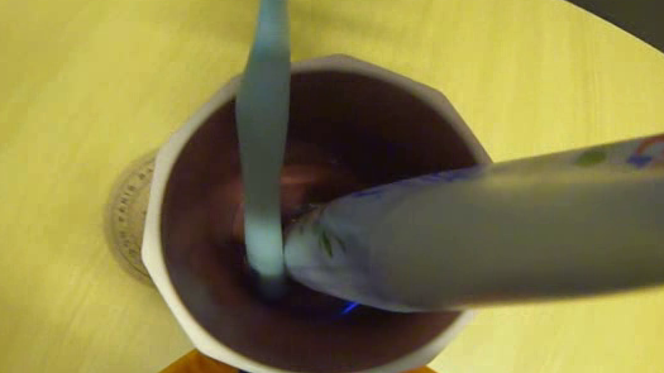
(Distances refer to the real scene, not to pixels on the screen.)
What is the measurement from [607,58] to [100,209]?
0.411 meters

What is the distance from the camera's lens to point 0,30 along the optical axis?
0.246 m

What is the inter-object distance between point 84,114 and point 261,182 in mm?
209

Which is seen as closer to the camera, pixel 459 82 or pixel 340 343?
pixel 340 343

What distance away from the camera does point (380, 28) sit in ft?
0.881

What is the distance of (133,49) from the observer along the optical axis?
0.814 ft

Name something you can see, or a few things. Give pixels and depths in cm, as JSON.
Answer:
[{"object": "cup", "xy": [304, 335], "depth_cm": 9.7}]

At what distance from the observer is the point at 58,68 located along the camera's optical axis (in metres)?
0.239

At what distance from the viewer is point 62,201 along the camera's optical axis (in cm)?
21.0

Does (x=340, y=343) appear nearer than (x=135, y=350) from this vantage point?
Yes

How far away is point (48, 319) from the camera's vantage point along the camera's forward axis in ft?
0.614

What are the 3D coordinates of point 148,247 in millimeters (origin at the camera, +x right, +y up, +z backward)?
(-35, -14, -72)

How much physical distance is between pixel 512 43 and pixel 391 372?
28.8 cm

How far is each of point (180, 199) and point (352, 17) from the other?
0.796ft

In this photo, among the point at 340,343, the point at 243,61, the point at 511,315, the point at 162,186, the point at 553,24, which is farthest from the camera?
the point at 553,24

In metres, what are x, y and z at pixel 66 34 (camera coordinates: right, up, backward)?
(-0.209, 0.132, -0.249)

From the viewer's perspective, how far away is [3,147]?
0.710 ft

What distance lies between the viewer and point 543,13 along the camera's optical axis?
0.952 feet
